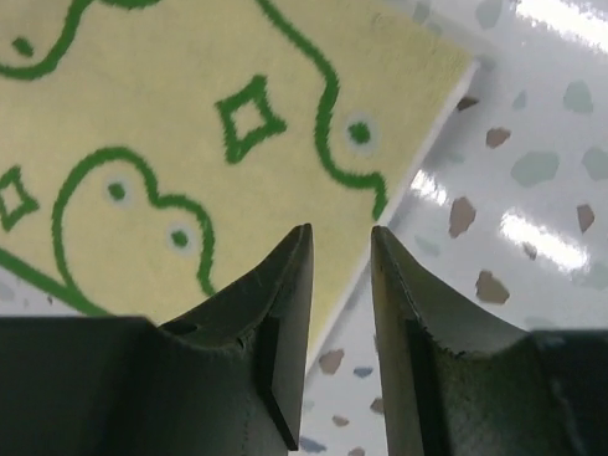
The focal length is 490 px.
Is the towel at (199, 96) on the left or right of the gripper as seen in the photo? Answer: Should be left.
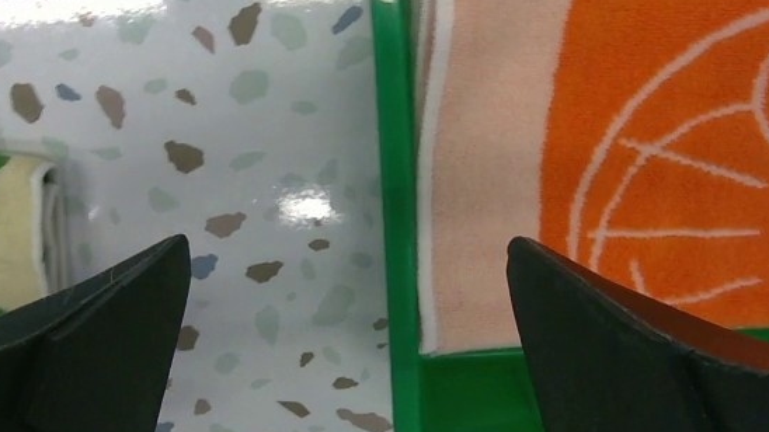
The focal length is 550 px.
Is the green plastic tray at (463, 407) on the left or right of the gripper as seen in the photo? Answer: Should be right.
